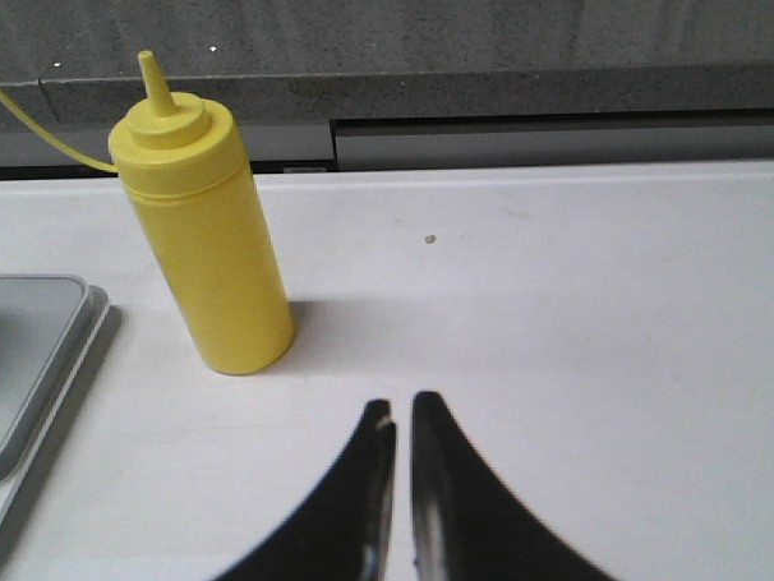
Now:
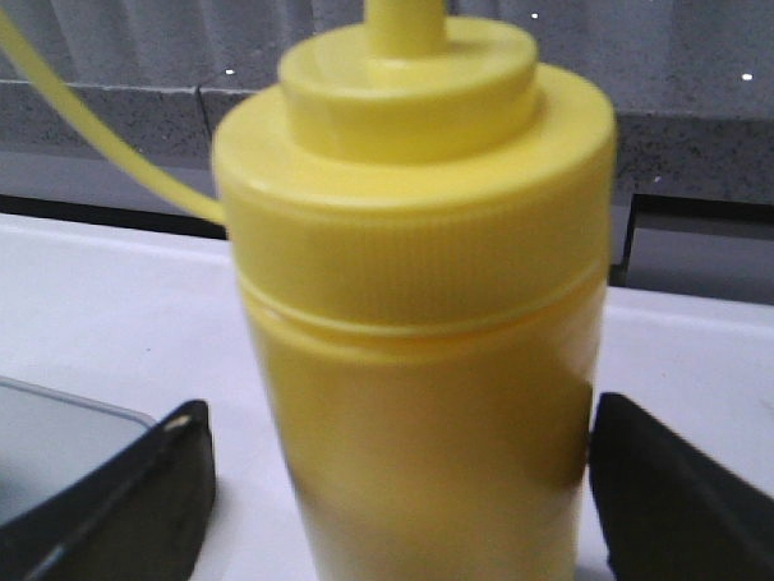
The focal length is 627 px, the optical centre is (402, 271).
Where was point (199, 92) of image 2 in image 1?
[41, 83]
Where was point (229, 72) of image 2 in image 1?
[56, 64]
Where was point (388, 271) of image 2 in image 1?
[170, 178]
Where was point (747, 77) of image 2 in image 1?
[374, 45]
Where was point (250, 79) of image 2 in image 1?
[75, 70]
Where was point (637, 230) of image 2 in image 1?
[337, 138]
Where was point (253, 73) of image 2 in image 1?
[74, 64]
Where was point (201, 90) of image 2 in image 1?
[41, 81]
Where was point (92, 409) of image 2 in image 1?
[39, 278]
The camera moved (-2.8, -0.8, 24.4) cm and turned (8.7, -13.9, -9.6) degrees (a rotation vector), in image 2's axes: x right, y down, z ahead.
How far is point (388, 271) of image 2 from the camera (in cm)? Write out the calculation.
Match in image 1: (170, 178)
Lens distortion: small
Without the rotation = (170, 178) rotated by (-8.7, 13.9, 9.6) degrees = (343, 254)
Parallax in x = 343 - 388 = -45 px
Pixels from centre = 343 - 402 = -59 px
Depth = (focal length * move right - pixels from centre * move ahead) / parallax = (627 * (-2.8) - (-59) * 24.4) / (-45) = (-1755.6 - (-1439.6)) / (-45) = -316 / (-45) = 7.0 cm
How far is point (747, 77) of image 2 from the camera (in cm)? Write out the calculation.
Match in image 1: (374, 45)
Lens distortion: small
Without the rotation = (374, 45) rotated by (-8.7, 13.9, 9.6) degrees = (555, 155)
Parallax in x = 555 - 747 = -192 px
Pixels from centre = 555 - 402 = 153 px
Depth = (focal length * move right - pixels from centre * move ahead) / parallax = (627 * (-2.8) - 153 * 24.4) / (-192) = (-1755.6 - 3733.2) / (-192) = -5488.8 / (-192) = 28.6 cm
